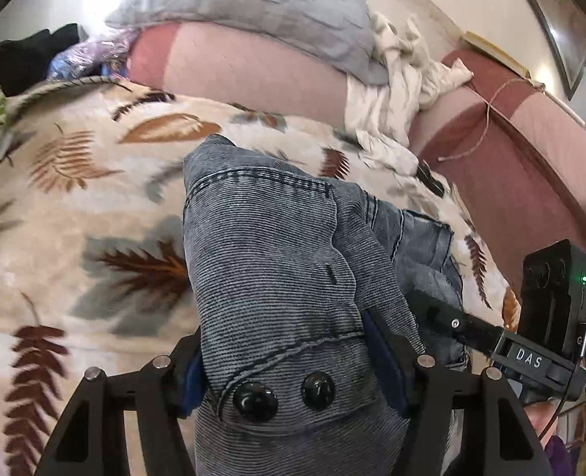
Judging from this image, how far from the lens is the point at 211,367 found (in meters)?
0.077

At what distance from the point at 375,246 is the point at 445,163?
0.819 metres

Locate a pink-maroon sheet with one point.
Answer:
(516, 162)

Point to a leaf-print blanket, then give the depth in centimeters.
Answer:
(87,219), 19.7 centimeters

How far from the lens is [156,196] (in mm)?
255

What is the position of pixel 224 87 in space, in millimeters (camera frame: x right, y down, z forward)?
(-143, -316, 444)

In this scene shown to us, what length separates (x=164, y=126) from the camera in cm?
34.7

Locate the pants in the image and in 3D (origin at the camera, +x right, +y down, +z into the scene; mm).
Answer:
[276,260], at (-7, 9, 103)

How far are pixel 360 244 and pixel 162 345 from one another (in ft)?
0.535

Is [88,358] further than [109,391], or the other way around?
[88,358]

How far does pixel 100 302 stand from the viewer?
0.523 feet

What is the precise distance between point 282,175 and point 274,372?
0.309 ft

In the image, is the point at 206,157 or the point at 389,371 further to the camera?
the point at 206,157

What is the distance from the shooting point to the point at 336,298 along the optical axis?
0.355ft

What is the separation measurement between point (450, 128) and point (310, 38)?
53.3cm

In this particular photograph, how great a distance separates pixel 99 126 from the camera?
11.40 inches

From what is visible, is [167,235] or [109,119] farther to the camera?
[109,119]

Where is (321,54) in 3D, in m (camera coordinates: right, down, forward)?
(0.064, -0.412, 0.452)

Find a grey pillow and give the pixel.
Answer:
[258,10]

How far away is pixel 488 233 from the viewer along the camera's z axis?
0.578 meters

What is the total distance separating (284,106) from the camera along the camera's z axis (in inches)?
20.03
